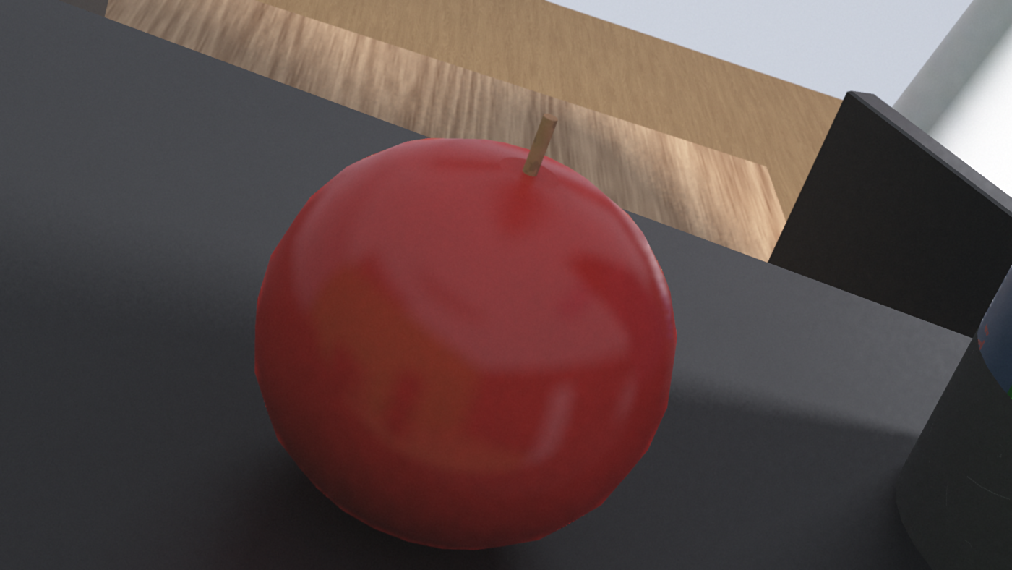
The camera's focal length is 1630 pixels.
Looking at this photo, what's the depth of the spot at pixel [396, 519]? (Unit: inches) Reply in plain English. The camera is 10.2 in from the spot at pixel [396, 519].
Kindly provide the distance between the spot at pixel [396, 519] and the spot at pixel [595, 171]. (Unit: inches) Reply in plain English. Looks like 42.2 in.
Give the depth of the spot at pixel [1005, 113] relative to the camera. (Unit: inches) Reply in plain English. Somewhere near 28.4 in.
